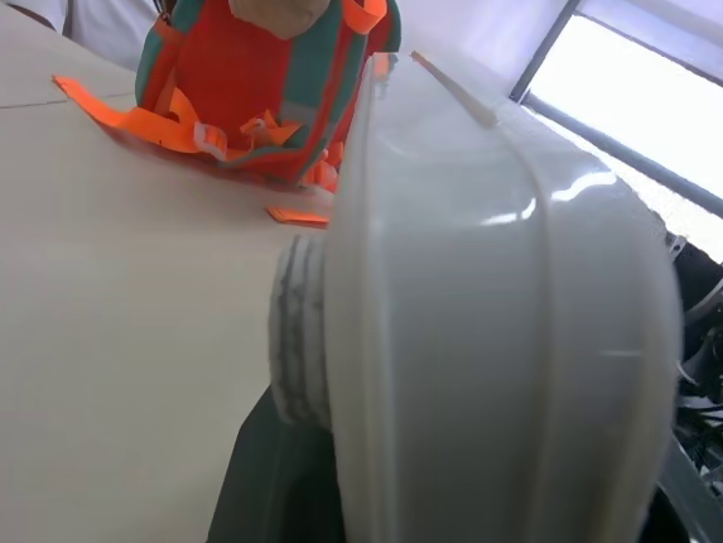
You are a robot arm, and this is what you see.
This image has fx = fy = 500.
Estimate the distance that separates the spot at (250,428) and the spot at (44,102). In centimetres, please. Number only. 37.9
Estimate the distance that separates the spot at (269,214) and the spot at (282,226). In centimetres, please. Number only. 1.4
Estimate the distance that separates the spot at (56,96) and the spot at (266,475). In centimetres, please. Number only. 39.6
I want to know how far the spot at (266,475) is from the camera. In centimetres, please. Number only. 5.9
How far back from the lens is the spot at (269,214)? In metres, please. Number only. 0.354
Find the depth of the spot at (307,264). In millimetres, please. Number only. 58
